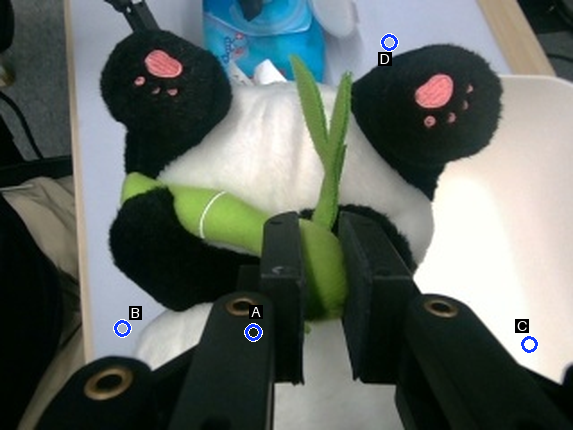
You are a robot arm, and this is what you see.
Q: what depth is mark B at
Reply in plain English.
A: 13.4 inches from the camera.
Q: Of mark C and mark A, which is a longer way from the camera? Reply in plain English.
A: The farther one is mark C.
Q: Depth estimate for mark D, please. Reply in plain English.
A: Estimated at 18.7 inches.
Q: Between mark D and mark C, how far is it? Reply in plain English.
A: That's roughly 14.3 inches.
